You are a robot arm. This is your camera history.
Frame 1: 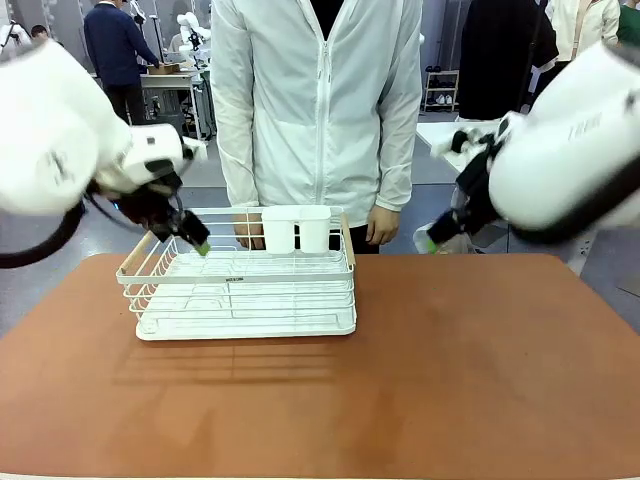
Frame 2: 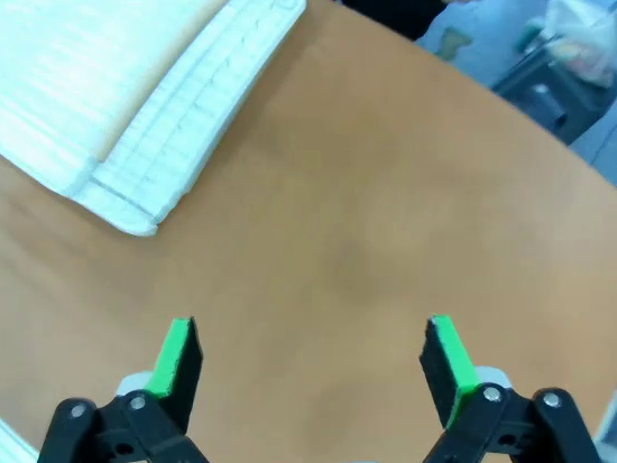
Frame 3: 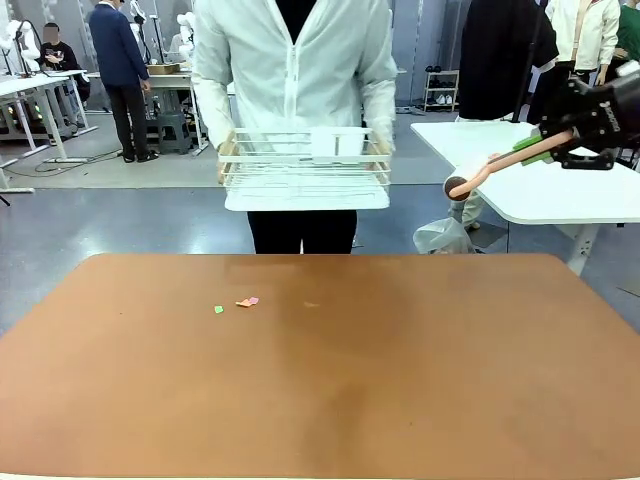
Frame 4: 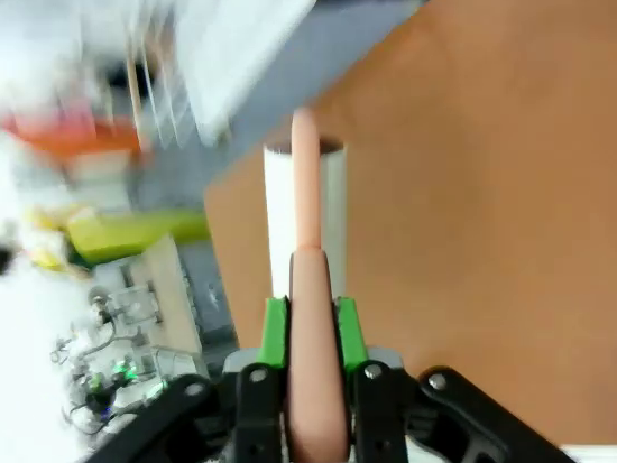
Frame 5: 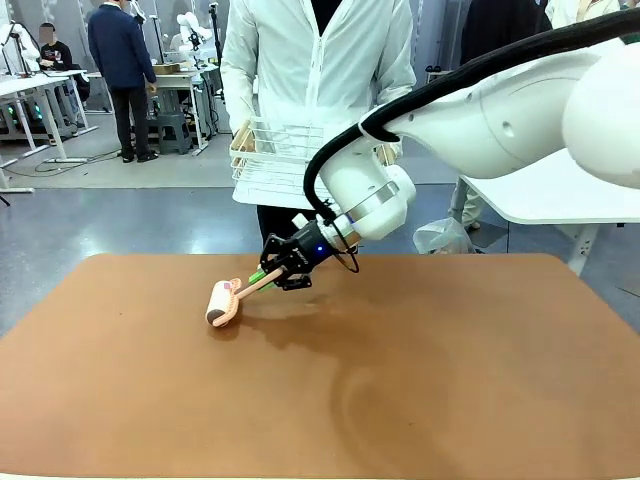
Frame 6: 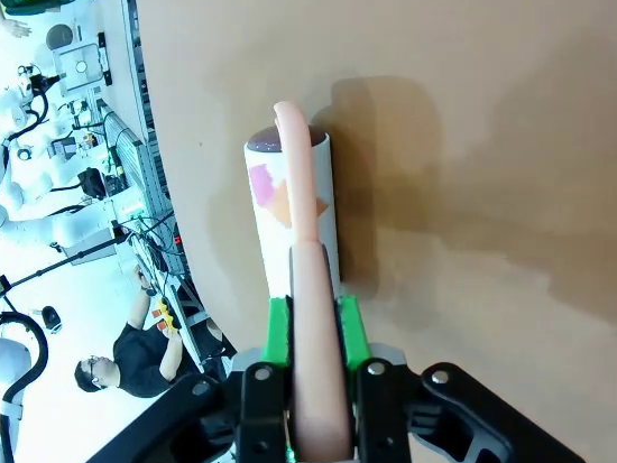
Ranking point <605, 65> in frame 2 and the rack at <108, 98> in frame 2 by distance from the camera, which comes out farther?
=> Point <605, 65> in frame 2
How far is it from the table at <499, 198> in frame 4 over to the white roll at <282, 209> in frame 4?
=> About 33.0 cm
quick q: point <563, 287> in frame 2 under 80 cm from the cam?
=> Yep
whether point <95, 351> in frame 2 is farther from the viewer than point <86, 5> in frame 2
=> Nope
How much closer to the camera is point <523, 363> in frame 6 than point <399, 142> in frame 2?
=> 23.1 cm
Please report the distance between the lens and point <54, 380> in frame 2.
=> About 31.9 cm
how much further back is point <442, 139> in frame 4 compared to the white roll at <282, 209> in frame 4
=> About 28.8 cm
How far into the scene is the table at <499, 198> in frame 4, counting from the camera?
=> About 42.9 cm
